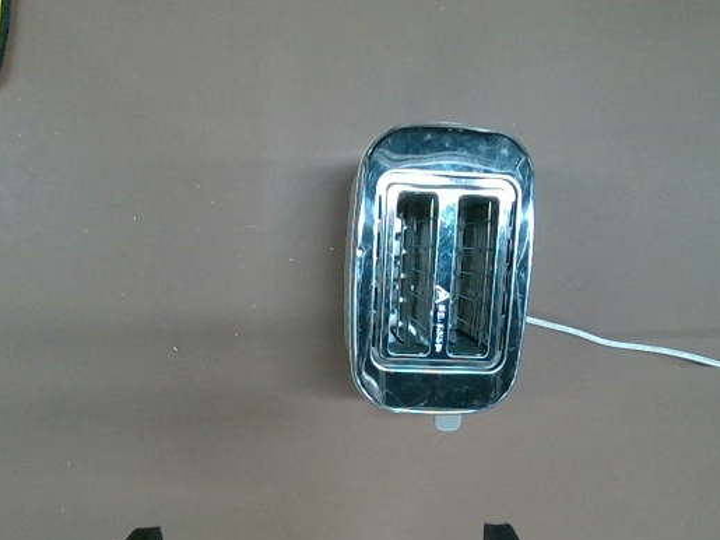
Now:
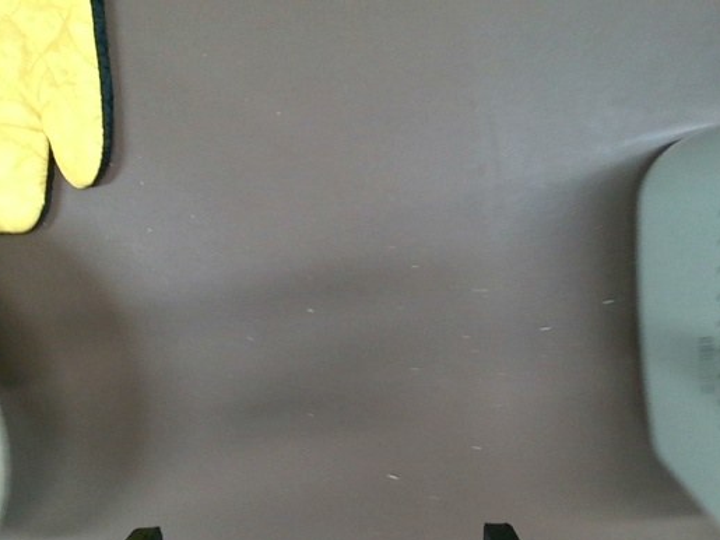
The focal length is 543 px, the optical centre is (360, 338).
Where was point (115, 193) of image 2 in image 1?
out of view
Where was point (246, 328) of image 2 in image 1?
[84, 222]
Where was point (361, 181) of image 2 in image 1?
[185, 137]
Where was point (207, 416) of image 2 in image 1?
[40, 284]
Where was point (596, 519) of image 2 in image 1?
[308, 395]
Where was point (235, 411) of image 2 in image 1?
[64, 284]
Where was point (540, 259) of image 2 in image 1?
[293, 213]
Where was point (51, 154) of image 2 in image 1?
out of view
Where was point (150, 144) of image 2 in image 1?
[33, 74]
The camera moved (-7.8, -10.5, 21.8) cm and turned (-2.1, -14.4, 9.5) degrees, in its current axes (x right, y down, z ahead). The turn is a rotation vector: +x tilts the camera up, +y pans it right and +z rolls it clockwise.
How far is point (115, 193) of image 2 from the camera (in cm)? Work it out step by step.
In image 1: out of view, so can't triangulate
Estimated depth: about 43.7 cm
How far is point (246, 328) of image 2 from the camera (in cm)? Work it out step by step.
In image 1: (84, 222)
Lens distortion: small
Without the rotation = (84, 222) rotated by (2.1, 14.4, -9.5) degrees = (222, 245)
Disparity in y = 245 - 328 = -83 px
Pixels from centre = 245 - 338 = -93 px
Depth = (focal length * move down - pixels from centre * move ahead) / disparity = (543 * (-10.5) - (-93) * 21.8) / (-83) = (-5701.5 - (-2027.4)) / (-83) = -3674.1 / (-83) = 44.3 cm
